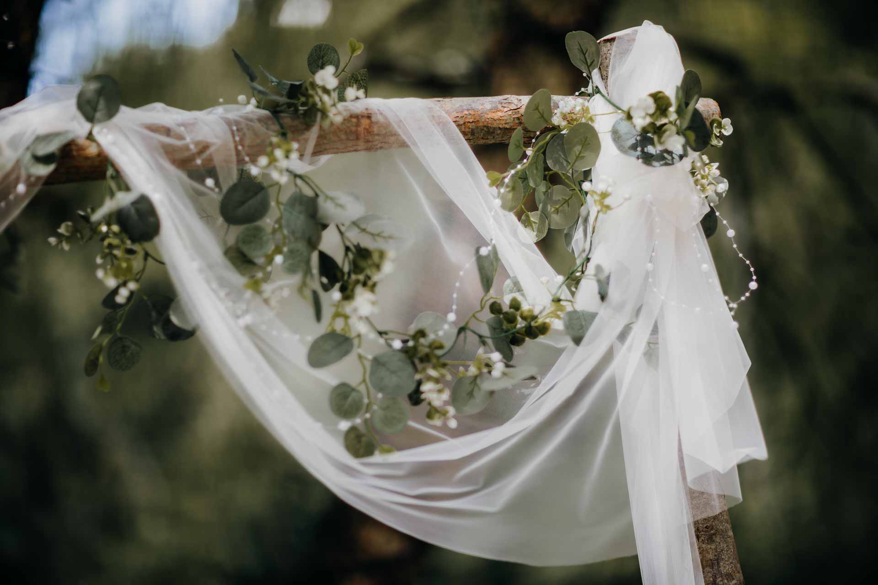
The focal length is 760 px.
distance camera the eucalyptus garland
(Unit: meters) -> Roughly 0.802 m.
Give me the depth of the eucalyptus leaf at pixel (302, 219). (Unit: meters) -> Roughly 0.774 m.
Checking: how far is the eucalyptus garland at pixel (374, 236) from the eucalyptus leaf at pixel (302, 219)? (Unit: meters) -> Roughly 0.078 m.
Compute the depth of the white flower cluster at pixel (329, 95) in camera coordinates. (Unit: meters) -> Roughly 0.827 m.
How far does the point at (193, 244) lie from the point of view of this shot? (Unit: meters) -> Roughly 0.745 m.
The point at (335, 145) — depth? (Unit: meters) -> Roughly 0.863 m.
